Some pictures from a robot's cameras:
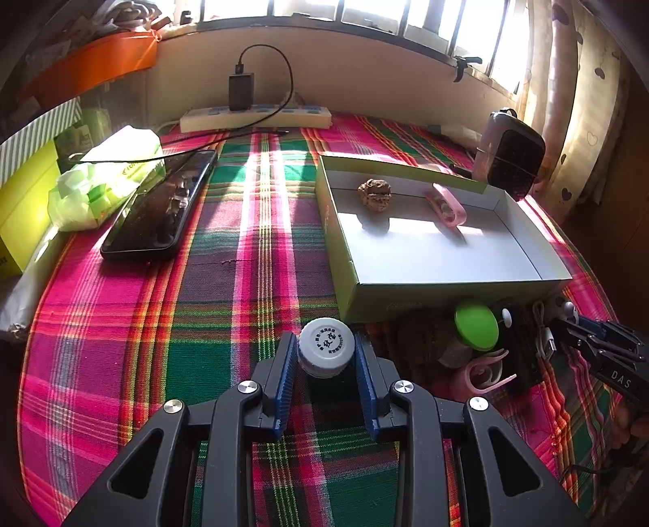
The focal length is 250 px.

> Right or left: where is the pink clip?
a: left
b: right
b
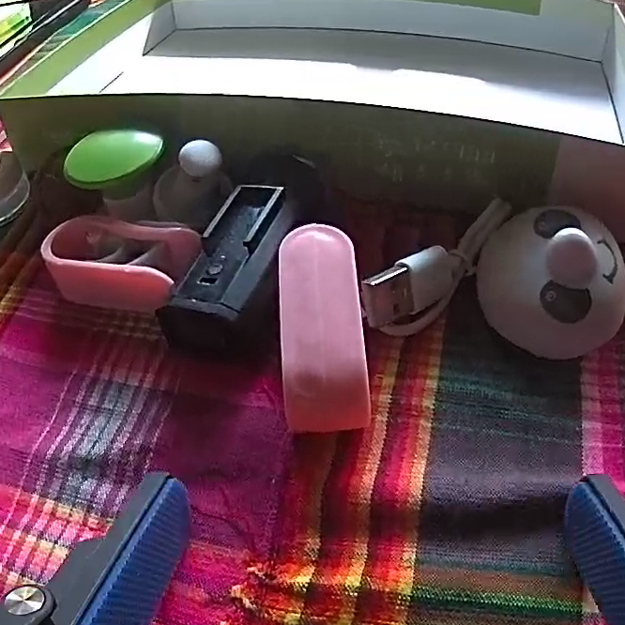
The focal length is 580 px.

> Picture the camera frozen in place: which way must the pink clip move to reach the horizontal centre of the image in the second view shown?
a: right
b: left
a
